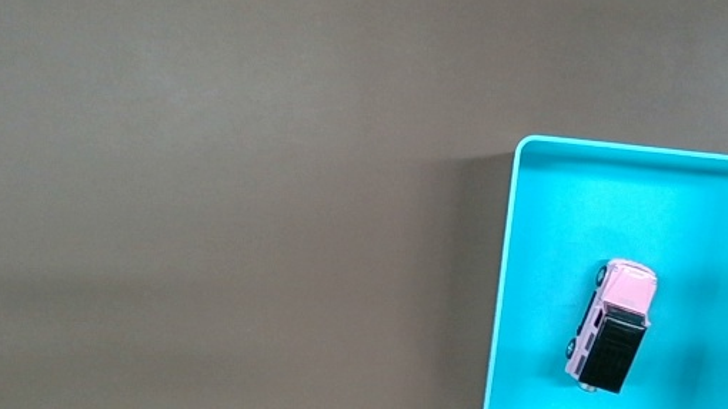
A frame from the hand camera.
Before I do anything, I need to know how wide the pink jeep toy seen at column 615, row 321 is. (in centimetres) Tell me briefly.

I'd say 5.7 cm.

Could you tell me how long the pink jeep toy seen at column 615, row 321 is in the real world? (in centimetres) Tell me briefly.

It measures roughly 12.8 cm.

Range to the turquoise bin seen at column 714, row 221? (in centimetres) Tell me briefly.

It's roughly 54.1 cm from the lens.

